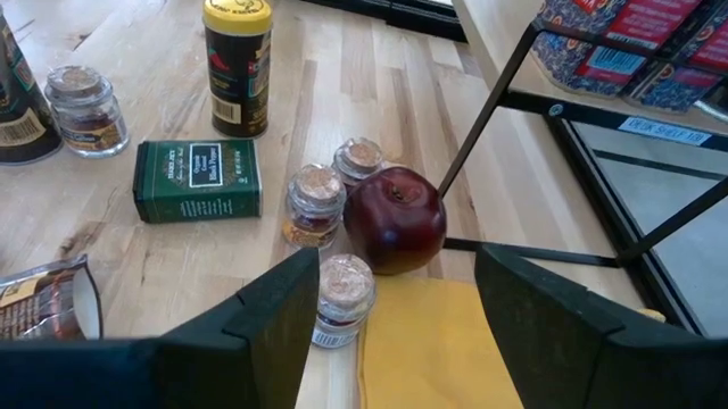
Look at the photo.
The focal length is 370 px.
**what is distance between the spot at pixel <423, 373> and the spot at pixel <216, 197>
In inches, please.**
7.0 in

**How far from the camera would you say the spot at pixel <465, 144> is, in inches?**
9.0 in

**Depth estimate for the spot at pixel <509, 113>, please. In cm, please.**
46.8 cm

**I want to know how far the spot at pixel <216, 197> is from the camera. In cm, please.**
25.2 cm

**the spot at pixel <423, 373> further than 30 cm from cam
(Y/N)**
N

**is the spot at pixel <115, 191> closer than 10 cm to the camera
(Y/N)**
N

